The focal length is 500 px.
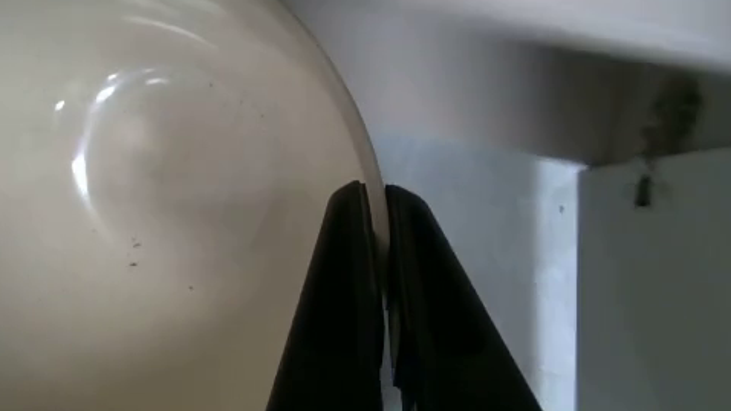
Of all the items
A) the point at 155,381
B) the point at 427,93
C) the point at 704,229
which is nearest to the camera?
the point at 155,381

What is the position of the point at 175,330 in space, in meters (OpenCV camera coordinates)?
(-0.067, 0.044, 0.172)

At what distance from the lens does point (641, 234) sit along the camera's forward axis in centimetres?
43.3

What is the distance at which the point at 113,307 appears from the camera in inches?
6.74

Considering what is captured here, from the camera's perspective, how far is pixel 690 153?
385 millimetres

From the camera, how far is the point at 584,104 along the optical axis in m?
0.493

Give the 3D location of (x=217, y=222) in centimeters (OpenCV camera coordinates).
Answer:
(-5.3, 0.6, 17.8)

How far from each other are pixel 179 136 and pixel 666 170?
1.259 feet

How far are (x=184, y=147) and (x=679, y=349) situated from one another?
379mm

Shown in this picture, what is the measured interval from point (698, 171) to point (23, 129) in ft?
1.352

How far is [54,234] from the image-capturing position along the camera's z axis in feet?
0.552

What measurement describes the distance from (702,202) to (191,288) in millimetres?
357

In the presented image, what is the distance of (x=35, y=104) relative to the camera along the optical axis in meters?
0.162

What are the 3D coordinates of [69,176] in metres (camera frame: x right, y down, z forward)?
(-0.104, -0.010, 0.171)

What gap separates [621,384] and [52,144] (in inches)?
18.27

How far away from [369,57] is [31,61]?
0.367 metres

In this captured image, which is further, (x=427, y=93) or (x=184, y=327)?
(x=427, y=93)

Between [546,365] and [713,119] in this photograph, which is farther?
[546,365]

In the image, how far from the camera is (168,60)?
16.2 centimetres

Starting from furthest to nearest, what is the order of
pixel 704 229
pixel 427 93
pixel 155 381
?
pixel 427 93 > pixel 704 229 > pixel 155 381

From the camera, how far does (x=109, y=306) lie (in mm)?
171

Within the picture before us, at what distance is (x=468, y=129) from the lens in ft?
1.613

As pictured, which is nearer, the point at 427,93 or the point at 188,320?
the point at 188,320
